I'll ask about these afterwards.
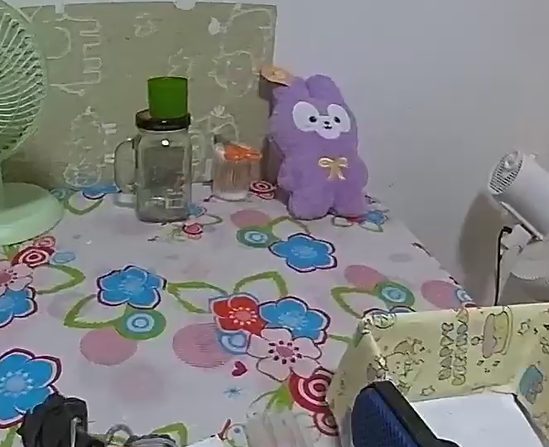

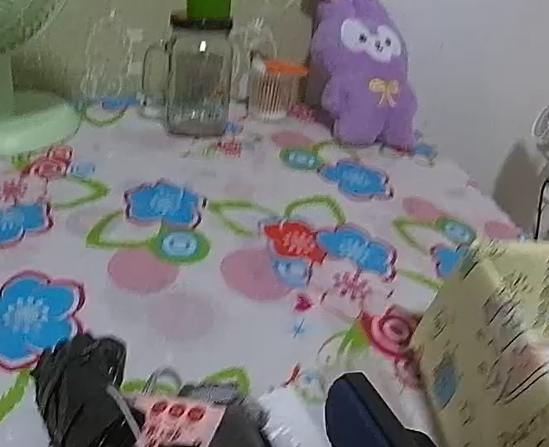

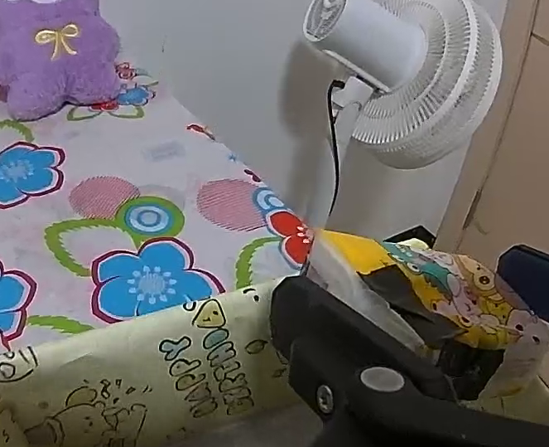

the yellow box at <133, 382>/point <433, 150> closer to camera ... the yellow box at <133, 382>
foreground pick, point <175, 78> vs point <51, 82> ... point <51, 82>
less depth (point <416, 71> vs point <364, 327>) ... point <364, 327>
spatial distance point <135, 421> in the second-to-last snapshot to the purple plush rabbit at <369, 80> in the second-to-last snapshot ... 52.9 cm
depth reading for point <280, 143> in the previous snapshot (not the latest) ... 60.6 cm
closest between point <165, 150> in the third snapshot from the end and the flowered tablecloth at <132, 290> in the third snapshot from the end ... the flowered tablecloth at <132, 290> in the third snapshot from the end
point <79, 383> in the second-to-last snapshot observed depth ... 21.3 cm
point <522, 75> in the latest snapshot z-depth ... 102.6 cm
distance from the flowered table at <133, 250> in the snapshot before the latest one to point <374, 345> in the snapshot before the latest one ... 19.6 cm
